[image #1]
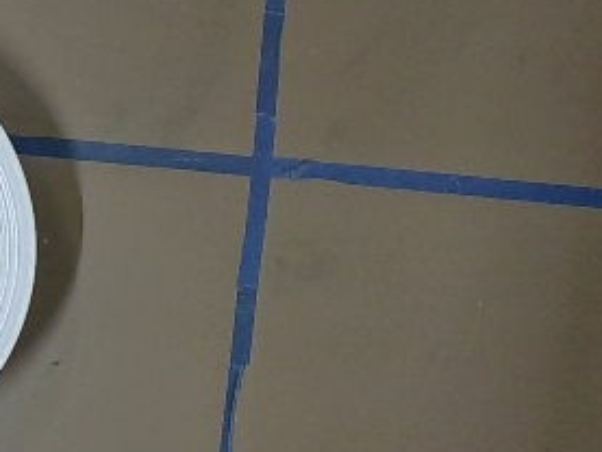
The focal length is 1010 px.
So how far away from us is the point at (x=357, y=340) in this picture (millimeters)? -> 527
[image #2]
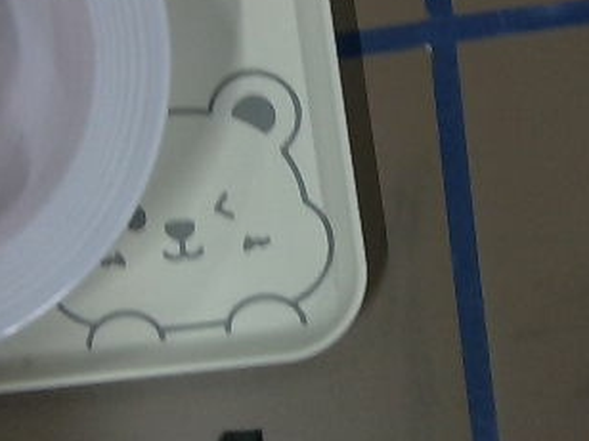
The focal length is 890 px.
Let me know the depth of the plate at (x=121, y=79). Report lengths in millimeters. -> 341
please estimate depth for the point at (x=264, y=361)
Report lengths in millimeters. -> 339
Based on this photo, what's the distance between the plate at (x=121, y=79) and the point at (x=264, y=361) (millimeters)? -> 120
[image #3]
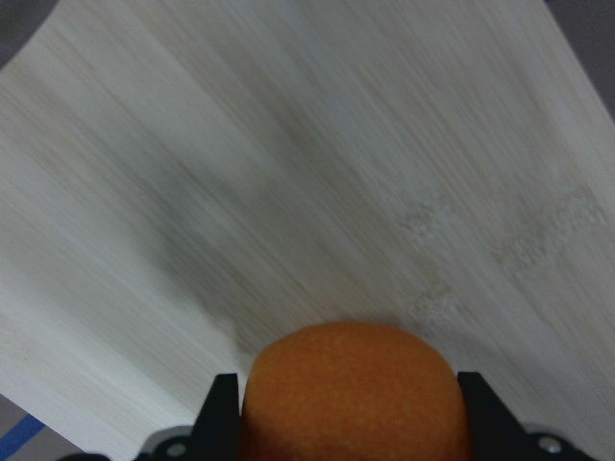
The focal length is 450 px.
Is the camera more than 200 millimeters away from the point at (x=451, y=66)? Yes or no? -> No
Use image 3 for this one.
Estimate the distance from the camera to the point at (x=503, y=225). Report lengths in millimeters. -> 155
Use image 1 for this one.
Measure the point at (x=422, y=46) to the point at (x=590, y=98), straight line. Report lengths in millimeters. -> 89
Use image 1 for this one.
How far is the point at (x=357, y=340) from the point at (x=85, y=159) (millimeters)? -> 166
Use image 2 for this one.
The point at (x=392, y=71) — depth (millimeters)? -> 329
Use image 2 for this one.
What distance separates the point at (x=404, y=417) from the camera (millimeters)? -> 344
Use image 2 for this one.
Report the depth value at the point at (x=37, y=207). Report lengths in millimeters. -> 354
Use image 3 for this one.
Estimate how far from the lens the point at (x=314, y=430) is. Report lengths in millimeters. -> 117
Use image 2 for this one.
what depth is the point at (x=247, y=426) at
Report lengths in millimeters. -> 356
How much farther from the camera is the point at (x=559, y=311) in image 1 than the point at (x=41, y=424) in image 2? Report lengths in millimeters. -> 162
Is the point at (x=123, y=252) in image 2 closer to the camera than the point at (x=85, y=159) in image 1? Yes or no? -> Yes
